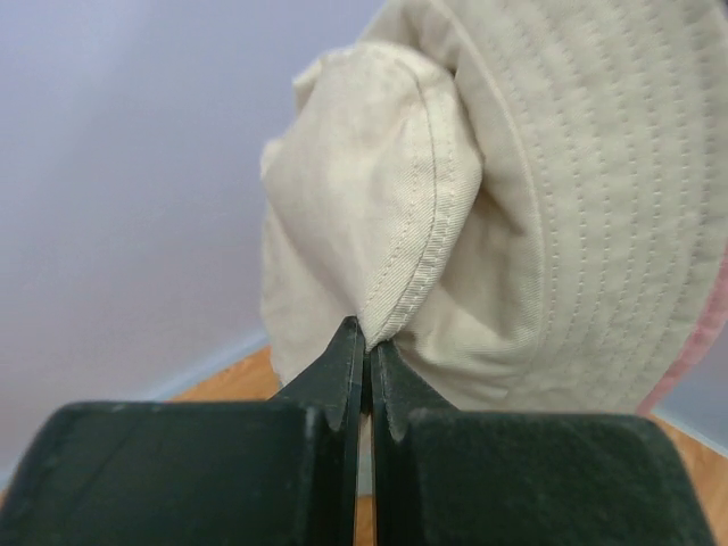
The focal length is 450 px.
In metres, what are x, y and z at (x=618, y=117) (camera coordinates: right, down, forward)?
(0.071, -0.045, 0.125)

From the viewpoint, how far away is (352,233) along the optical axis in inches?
5.41

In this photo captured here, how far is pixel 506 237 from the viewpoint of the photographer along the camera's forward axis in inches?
5.53

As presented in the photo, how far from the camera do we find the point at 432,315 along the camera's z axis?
138 millimetres

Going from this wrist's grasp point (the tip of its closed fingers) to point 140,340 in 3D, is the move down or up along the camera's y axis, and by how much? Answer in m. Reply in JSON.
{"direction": "down", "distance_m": 0.070}

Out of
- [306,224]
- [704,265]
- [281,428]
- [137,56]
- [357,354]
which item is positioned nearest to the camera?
[281,428]

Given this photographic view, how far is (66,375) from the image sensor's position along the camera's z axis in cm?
56.3

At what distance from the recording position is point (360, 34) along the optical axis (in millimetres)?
626

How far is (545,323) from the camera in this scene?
138 millimetres

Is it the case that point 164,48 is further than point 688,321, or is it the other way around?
point 164,48

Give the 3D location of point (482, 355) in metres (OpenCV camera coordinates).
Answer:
(0.035, 0.024, 0.137)

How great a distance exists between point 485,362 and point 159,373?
63.8 cm

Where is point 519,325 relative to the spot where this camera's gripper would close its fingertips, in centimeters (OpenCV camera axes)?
(4.7, -0.3, -1.1)

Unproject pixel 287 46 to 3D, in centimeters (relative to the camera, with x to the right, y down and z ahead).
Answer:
(-10.7, -29.6, 56.5)

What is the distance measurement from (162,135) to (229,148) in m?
0.086

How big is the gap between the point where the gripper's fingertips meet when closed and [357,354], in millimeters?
38

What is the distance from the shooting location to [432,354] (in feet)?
0.441

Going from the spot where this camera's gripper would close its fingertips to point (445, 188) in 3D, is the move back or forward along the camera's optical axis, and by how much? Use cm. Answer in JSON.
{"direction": "back", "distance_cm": 2.4}

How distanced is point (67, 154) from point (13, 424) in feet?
1.142

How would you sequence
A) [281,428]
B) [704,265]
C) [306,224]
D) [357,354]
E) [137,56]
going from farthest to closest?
[137,56]
[306,224]
[704,265]
[357,354]
[281,428]

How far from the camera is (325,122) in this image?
0.543ft

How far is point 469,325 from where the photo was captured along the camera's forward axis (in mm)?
143

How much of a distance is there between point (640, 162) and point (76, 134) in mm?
519

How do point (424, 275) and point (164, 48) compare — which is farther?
point (164, 48)

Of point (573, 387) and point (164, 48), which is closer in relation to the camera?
point (573, 387)

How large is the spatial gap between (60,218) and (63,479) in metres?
0.557

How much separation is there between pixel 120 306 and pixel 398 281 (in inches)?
22.10
